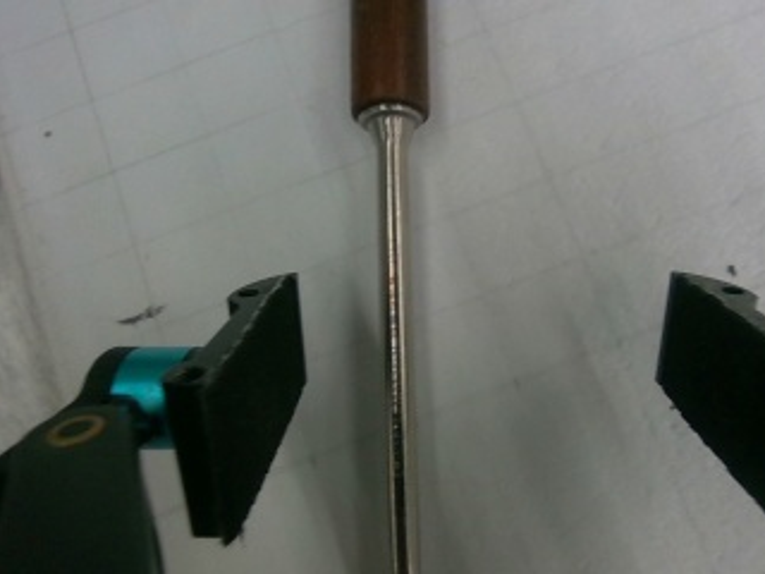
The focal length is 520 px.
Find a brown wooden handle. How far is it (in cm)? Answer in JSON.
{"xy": [398, 89], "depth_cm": 10.9}
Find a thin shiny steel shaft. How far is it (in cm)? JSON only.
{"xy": [390, 123], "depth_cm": 11.3}
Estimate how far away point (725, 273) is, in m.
0.113
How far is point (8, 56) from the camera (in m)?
0.130
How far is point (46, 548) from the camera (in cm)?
4.4
